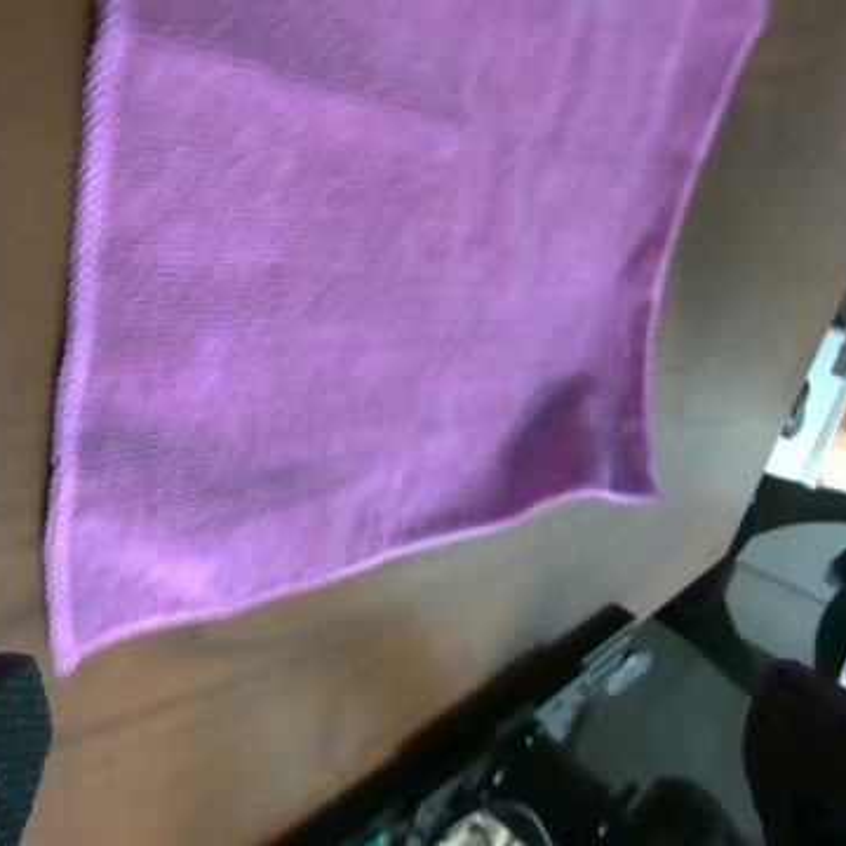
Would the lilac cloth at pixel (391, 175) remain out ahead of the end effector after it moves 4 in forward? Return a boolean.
true
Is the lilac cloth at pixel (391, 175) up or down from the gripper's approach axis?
up
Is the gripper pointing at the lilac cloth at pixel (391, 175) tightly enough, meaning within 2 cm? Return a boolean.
false
